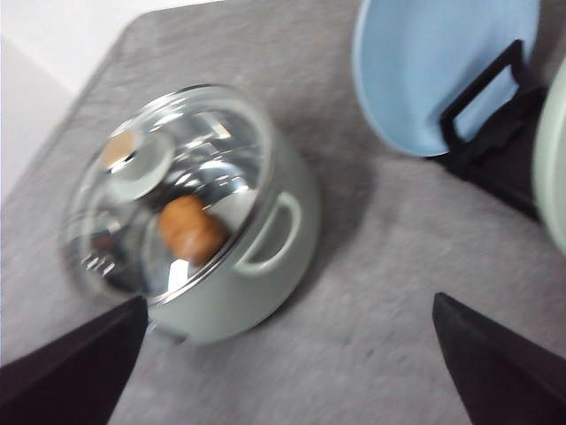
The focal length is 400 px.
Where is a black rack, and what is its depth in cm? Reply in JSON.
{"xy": [496, 159], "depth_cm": 39.1}
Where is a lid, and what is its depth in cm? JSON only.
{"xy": [199, 142], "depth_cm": 45.2}
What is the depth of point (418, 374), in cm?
33.7
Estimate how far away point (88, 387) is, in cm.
8.6
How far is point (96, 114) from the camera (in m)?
0.785
